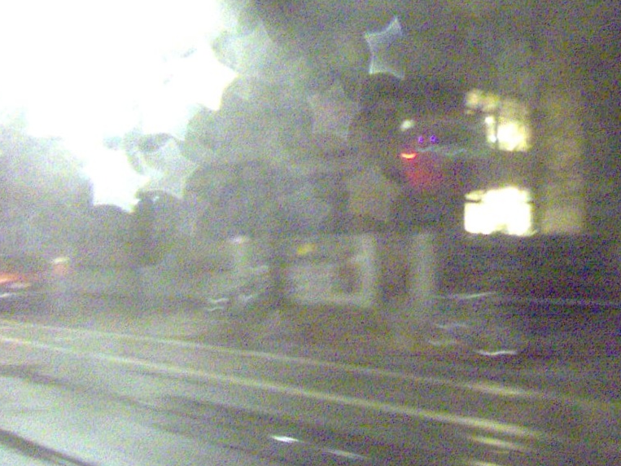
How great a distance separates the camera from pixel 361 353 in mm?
11900

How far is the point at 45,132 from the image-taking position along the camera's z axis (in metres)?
55.8

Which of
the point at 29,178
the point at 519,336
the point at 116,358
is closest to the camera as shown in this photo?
the point at 519,336

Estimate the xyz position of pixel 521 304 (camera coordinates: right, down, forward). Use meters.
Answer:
(4.37, 1.43, 16.34)

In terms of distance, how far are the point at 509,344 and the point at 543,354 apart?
3.47ft

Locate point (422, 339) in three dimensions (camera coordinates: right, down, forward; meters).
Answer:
(1.77, 1.61, 12.56)

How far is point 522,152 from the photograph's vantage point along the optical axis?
36.0 feet

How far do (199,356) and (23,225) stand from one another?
50.0 m

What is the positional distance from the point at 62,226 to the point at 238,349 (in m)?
43.1

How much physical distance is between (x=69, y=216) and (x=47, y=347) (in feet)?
135

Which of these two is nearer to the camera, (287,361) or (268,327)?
(287,361)

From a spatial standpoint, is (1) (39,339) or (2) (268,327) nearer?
(2) (268,327)

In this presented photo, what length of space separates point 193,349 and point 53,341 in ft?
9.95

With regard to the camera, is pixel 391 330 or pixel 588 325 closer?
pixel 391 330

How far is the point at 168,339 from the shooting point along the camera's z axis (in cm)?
1561

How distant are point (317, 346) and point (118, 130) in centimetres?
3831

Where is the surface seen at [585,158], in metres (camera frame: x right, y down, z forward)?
(6.50, -1.72, 18.45)

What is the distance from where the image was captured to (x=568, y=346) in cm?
1166

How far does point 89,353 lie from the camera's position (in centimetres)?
1299

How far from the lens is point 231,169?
39447mm

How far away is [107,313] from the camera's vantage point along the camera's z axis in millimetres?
22531

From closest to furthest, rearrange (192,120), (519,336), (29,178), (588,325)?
(519,336)
(588,325)
(192,120)
(29,178)

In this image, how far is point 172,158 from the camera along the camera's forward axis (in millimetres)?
44190
